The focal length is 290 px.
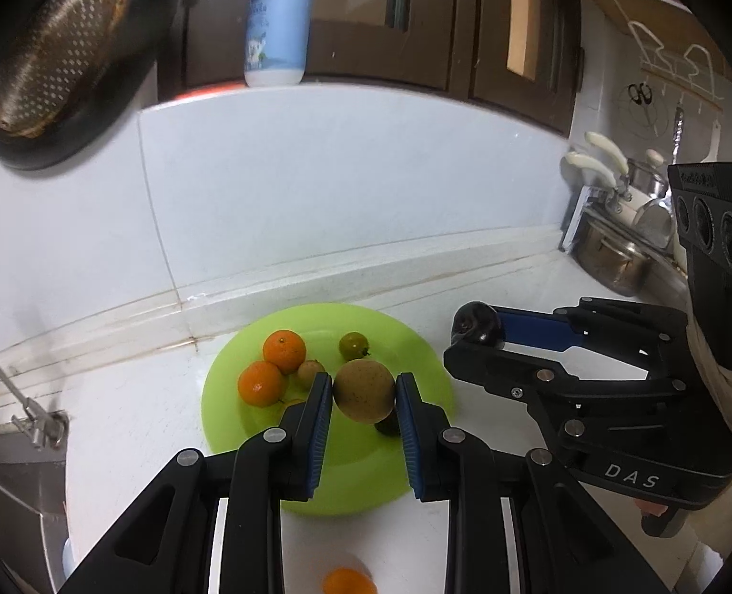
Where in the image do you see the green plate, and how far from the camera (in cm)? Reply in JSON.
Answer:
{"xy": [417, 350], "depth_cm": 28.1}

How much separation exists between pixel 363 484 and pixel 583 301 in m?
0.185

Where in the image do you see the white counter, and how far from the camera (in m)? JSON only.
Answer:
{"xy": [129, 412], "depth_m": 0.202}

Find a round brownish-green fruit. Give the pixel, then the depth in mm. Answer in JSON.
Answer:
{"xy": [363, 389], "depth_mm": 110}

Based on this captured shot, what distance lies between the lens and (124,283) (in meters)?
0.225

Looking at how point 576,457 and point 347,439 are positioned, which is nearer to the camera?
point 576,457

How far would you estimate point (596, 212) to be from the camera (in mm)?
445

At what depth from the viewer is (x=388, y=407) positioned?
4.45 inches

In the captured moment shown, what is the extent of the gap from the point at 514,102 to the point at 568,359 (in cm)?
42.5

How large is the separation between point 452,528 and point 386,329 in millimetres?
251

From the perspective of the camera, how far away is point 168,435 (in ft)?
0.641

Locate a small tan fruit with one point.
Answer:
(309, 369)

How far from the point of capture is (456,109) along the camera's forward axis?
28.4cm

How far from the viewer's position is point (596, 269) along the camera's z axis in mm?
471

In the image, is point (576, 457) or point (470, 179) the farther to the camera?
point (470, 179)

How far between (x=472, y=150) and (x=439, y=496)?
1.248 ft

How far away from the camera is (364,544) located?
0.494 ft

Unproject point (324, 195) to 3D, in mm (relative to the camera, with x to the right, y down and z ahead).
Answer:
(-42, -104, 285)

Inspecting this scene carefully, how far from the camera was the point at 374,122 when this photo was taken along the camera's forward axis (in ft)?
0.844

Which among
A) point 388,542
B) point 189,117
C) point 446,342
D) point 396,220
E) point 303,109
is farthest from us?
point 396,220

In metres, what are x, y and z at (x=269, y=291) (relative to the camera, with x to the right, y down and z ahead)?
(-0.104, -0.007, 0.305)
